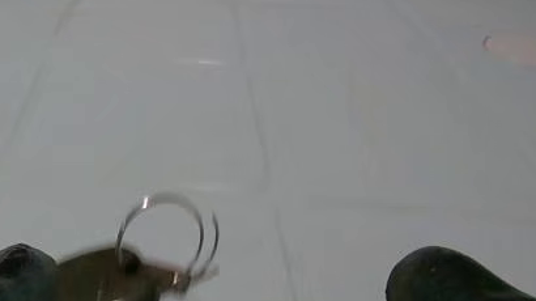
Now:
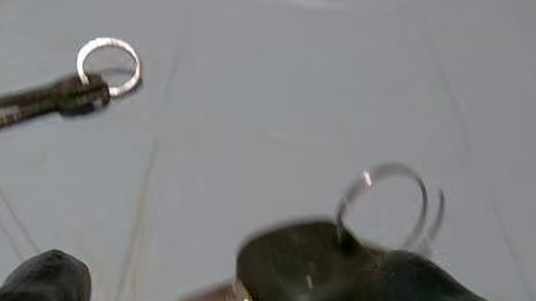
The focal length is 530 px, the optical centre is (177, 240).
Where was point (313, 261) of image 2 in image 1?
[101, 282]
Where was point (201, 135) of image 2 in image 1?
[34, 177]
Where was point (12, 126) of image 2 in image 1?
out of view
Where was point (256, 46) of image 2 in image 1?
[99, 96]
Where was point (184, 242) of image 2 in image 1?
hidden
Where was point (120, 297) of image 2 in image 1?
out of view
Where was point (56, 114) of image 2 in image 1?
out of view
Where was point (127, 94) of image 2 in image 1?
out of view
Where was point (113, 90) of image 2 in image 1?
out of view
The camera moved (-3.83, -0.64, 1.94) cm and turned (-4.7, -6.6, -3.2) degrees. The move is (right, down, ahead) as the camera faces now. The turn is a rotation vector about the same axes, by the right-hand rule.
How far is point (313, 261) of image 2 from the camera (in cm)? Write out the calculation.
Match in image 1: (101, 282)
Lens distortion: small
With the camera's turn undone = (101, 282) rotated by (4.7, 6.6, 3.2) degrees = (162, 236)
Shift in x = 162 - 313 = -151 px
Pixels from centre = 162 - 177 = -15 px
Depth = (focal length * move right - pixels from centre * move ahead) / shift = (530 * (-3.83) - (-15) * 1.94) / (-151) = (-2029.9 - (-29.1)) / (-151) = -2000.8 / (-151) = 13.3 cm
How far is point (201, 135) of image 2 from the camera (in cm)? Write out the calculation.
Match in image 1: (34, 177)
Lens distortion: small
With the camera's turn undone = (34, 177) rotated by (4.7, 6.6, 3.2) degrees = (101, 128)
Shift in x = 101 - 201 = -100 px
Pixels from centre = 101 - 177 = -76 px
Depth = (focal length * move right - pixels from centre * move ahead) / shift = (530 * (-3.83) - (-76) * 1.94) / (-100) = (-2029.9 - (-147.44)) / (-100) = -1882.46 / (-100) = 18.8 cm
